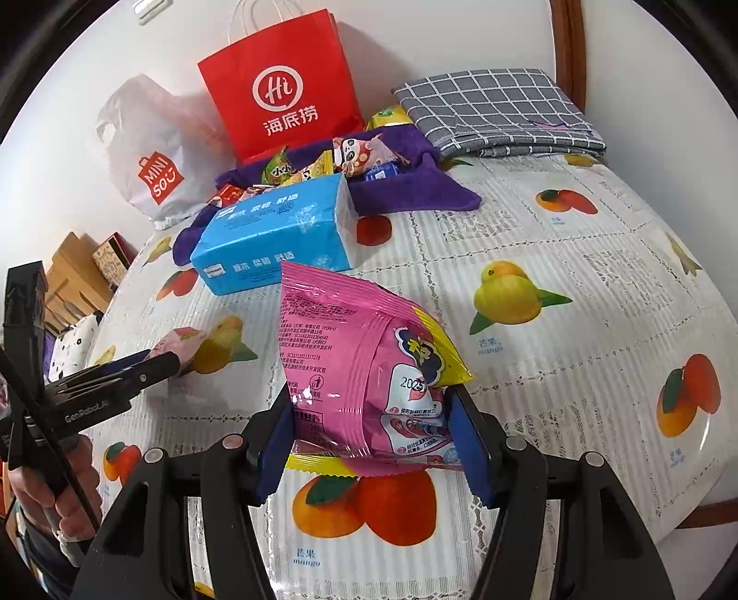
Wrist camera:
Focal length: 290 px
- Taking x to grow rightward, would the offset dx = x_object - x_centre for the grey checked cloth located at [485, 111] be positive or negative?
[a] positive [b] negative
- [a] positive
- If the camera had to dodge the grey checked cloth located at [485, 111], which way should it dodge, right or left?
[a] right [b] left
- [b] left
